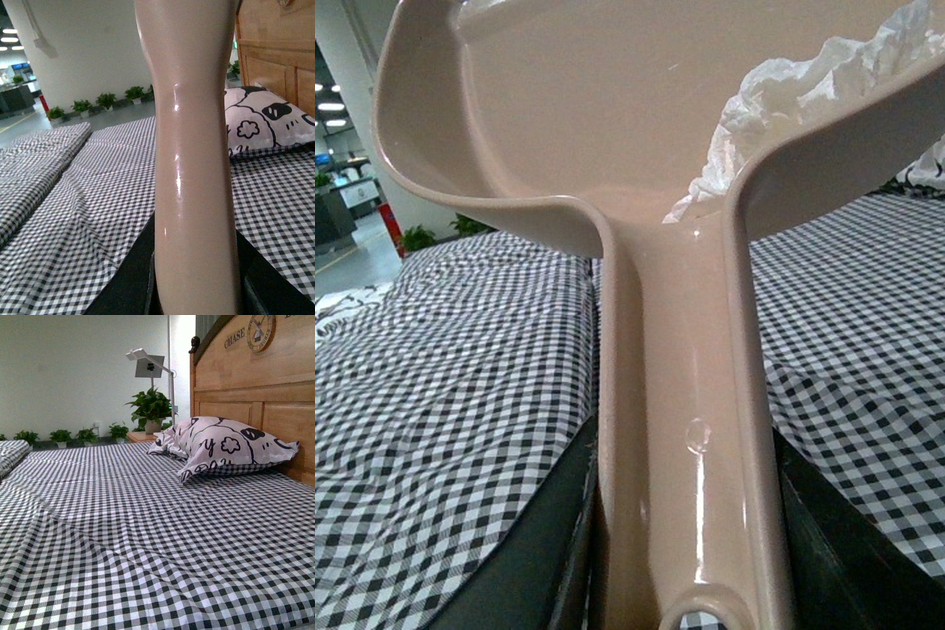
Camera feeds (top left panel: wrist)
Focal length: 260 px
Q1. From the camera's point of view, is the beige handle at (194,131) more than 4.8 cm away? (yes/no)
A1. Yes.

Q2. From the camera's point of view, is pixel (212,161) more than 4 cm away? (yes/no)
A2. Yes.

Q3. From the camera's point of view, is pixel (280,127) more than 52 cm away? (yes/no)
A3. Yes.

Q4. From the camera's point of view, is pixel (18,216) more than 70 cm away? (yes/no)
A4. Yes.

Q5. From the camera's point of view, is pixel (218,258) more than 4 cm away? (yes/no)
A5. Yes.

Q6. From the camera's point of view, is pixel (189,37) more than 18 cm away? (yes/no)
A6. No.

